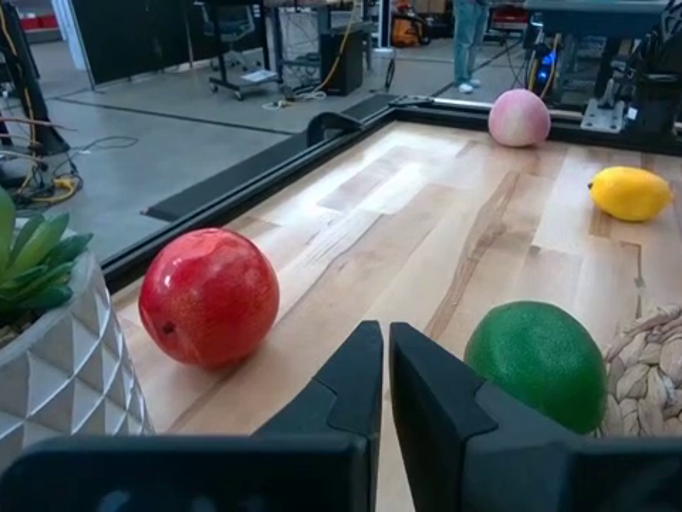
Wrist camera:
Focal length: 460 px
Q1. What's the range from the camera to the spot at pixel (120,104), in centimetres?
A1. 454.6

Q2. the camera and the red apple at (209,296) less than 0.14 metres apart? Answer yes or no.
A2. no

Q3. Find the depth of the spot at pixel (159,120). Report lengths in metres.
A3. 4.073

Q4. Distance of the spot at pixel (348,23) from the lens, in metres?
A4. 4.536

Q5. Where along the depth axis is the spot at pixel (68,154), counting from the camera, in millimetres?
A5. 3375

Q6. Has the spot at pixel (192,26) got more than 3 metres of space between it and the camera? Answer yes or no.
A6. yes

